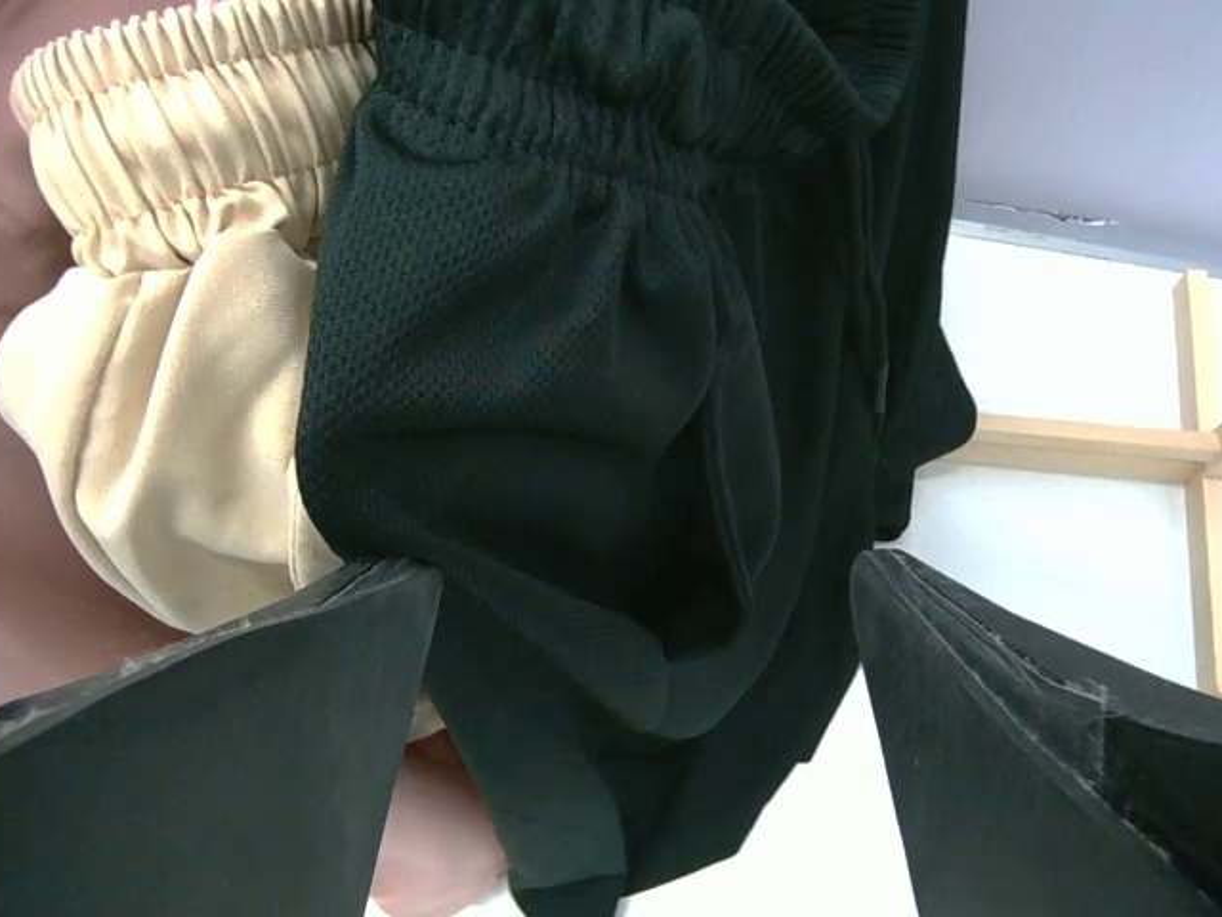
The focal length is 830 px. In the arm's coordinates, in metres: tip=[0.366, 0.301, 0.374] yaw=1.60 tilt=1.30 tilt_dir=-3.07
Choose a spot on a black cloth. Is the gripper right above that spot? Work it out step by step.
Black cloth: at (629, 354)
Spot straight below the gripper: (741, 740)
Offset right in the image ≈ 0.001 m
Offset up in the image ≈ 0.032 m
Image right, in the arm's axes = (cos(yaw), sin(yaw)) = (cos(1.60), sin(1.60)) = (-0.029, 1.000)
Image up, in the arm's axes = (-sin(yaw), cos(yaw)) = (-1.000, -0.029)
Move = offset right × image right + offset up × image up = 0.001 × (-0.029, 1.000) + 0.032 × (-1.000, -0.029) = (-0.032, 0.000) m
Goal = tip + move = (0.366, 0.301) + (-0.032, 0.000) = (0.334, 0.301) m
Length of the move = √((-0.032)² + 0.000²) = 0.032 m
Lined up (within 0.02 m)? 0.032 ≥ 0.02, so no
